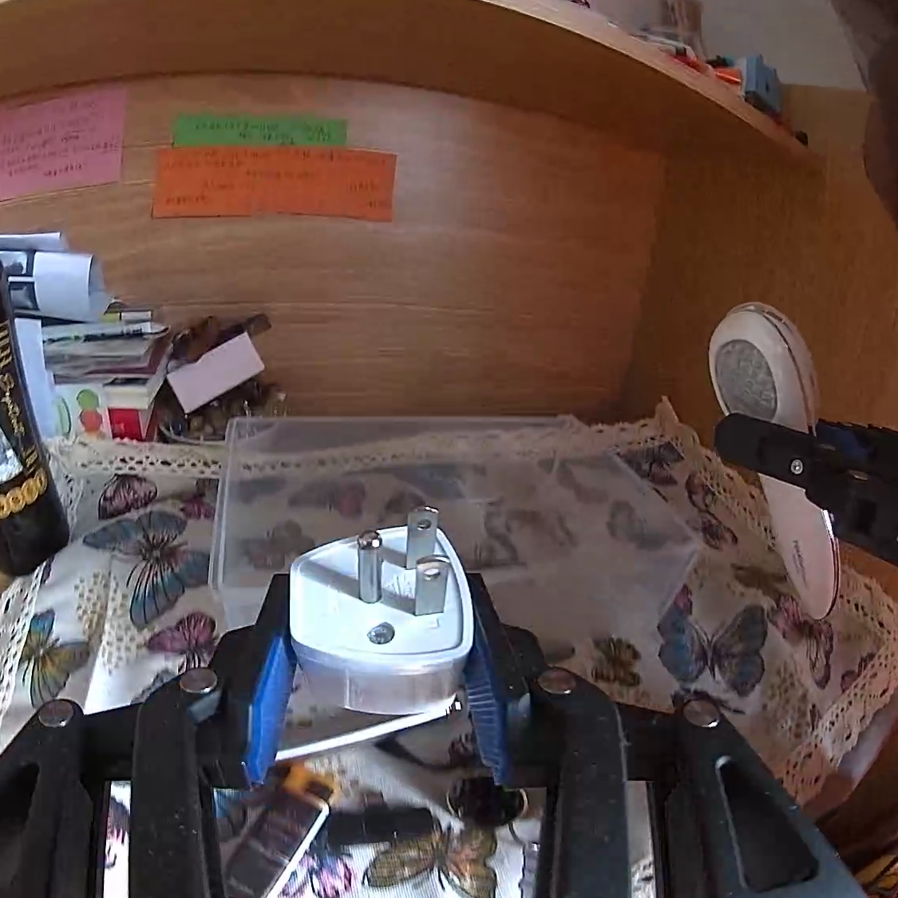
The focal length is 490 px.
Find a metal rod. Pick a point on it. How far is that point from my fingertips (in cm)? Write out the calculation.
Where the fingertips would meet: pixel (377, 592), depth ≈ 13.1 cm
Metal rod: pixel (368, 545), depth ≈ 10.3 cm
Ahead = object depth − fingertip depth = 10.3 − 13.1 = -2.8 cm
Right of the fingertips ≈ -0.2 cm
Down from the fingertips ≈ -1.8 cm
Straight-line distance = √(ahead² + right² + down²) = √((-2.8)² + (-0.2)² + (-1.8)²) = 3.3 cm
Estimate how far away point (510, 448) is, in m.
0.45
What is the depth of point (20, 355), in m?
0.24
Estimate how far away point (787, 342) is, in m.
0.12
